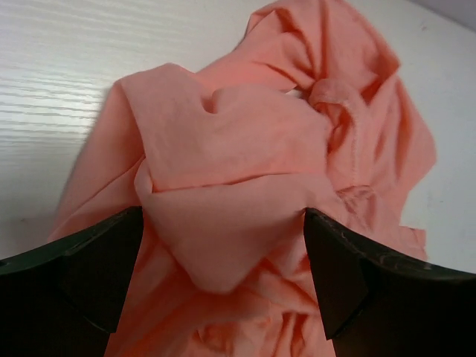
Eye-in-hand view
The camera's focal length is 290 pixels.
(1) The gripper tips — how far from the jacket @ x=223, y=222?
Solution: 0.4 inches
